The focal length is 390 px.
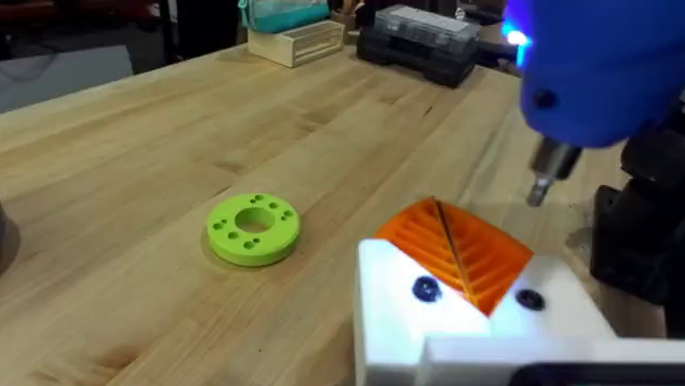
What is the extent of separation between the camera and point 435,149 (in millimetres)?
585

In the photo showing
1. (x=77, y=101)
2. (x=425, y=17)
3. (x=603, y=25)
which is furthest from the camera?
(x=425, y=17)

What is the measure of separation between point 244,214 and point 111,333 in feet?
0.497

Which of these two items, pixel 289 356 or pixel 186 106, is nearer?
pixel 289 356

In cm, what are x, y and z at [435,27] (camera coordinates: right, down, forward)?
(18.2, -32.3, 77.4)

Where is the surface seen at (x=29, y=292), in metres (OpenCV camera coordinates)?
(-0.247, 0.078, 0.307)

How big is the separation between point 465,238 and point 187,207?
339mm

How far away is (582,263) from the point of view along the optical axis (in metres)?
0.431

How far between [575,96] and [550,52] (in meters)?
0.012

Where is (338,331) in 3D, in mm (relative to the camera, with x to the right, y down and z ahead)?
(-3, 112, 318)

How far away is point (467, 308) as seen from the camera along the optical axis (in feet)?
0.373

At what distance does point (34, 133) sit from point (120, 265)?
0.267 meters

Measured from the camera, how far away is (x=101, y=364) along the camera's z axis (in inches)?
10.65

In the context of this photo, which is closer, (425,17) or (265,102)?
(265,102)

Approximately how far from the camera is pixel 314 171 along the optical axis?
495 mm

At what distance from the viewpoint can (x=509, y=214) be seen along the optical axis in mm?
482

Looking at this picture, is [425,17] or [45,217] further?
[425,17]

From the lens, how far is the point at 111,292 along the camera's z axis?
0.317 metres

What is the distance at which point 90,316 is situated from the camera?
0.978 ft

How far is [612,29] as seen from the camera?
8.6 centimetres

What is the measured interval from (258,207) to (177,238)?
8.2cm

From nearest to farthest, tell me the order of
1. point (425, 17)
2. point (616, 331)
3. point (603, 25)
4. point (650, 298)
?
point (603, 25)
point (616, 331)
point (650, 298)
point (425, 17)

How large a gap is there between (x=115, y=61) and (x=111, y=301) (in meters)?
1.465
